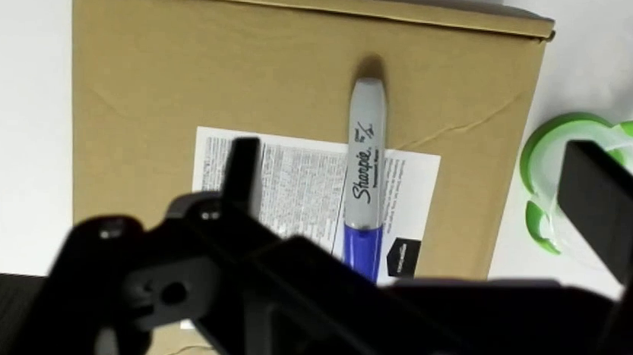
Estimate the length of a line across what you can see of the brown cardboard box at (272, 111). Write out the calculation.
True size ≈ 24.7 cm
Edges: (73, 80), (517, 150)
Apparent size = √((517 - 73)² + (150 - 80)²) = 449 px
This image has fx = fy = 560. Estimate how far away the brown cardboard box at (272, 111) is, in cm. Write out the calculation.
Depth = focal length × true size / apparent size = 560 × 24.7 / 449 = 30.8 cm
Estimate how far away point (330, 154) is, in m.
0.313
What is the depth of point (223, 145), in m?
0.310
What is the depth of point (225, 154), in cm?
31.2
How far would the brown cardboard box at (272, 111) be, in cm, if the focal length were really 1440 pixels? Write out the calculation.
Depth = focal length × true size / apparent size = 1440 × 24.7 / 449 = 79.2 cm
